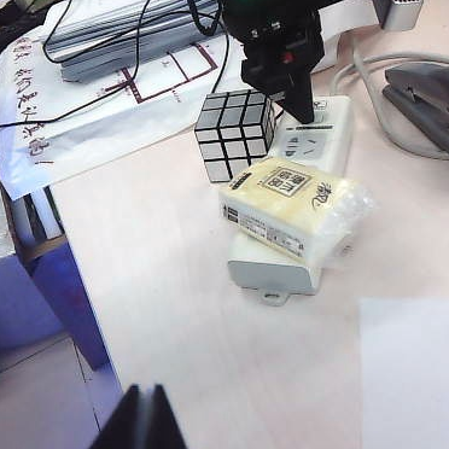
Centering the tool tip on the stapler at (443,106) calls for a sideways translation of 7.6 inches to the right.
Relative to the jaws, the side-to-side position of the packet at (289,205) is 2.4 inches to the right.
Measured along the approach axis, the fingertips are short of the cube at (234,134) by 13.2 inches.
